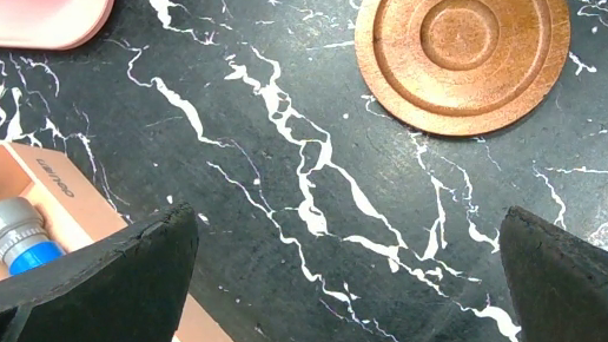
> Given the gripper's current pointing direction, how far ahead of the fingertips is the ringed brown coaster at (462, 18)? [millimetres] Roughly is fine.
143 millimeters
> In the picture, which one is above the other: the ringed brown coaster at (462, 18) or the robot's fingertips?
The ringed brown coaster at (462, 18)
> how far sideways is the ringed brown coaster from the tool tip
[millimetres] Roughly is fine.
Right 59 millimeters
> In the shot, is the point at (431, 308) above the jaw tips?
No
